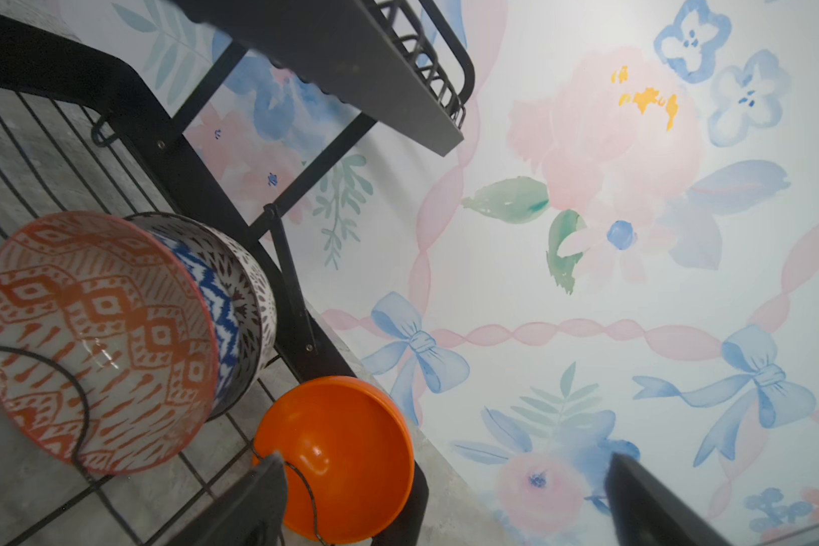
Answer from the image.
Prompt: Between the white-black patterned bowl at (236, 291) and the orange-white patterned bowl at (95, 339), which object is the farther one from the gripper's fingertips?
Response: The orange-white patterned bowl

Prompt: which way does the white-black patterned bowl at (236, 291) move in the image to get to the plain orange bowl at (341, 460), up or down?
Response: Down

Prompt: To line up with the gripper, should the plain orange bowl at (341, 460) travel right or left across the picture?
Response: Right

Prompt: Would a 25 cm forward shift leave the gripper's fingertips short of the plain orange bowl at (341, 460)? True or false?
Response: False

